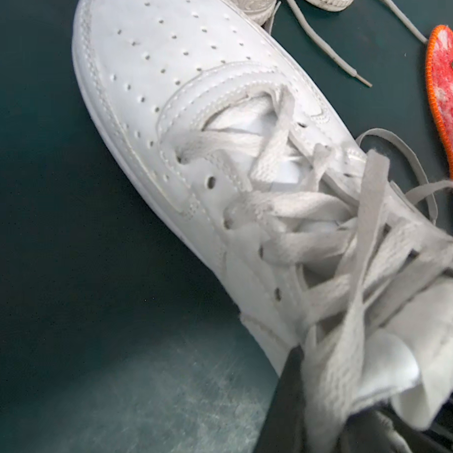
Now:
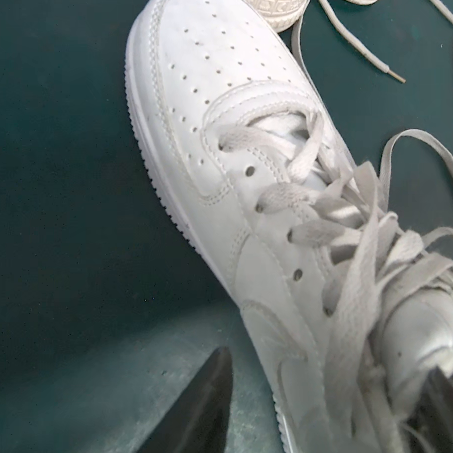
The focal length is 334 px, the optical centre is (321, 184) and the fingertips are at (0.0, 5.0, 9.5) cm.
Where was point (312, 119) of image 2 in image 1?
[278, 98]
